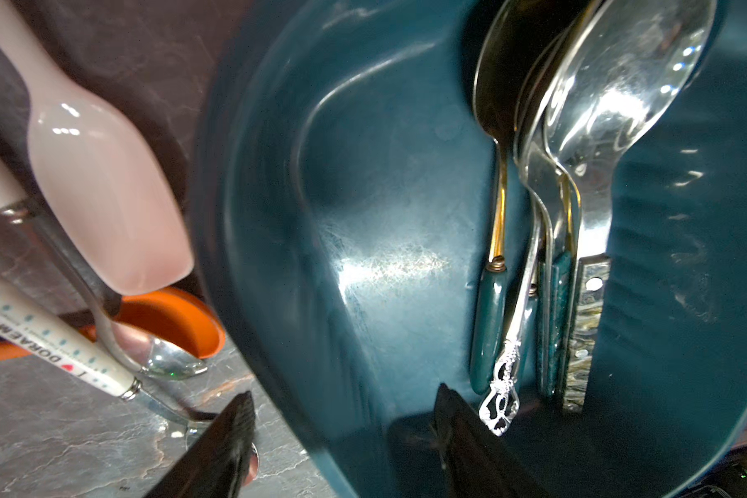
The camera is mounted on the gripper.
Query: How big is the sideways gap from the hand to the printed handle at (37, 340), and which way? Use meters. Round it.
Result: Probably 0.11 m to the left.
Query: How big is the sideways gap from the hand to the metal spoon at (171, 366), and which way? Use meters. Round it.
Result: Probably 0.08 m to the left.
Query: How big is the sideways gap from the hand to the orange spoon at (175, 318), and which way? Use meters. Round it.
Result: Probably 0.07 m to the left.
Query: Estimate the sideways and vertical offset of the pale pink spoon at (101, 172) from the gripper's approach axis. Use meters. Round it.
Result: The gripper should go 0.08 m to the left and 0.07 m up.
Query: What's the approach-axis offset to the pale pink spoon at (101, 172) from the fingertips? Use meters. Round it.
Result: Something like 0.03 m.
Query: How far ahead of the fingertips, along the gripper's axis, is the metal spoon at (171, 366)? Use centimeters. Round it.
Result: Around 3 cm forward.
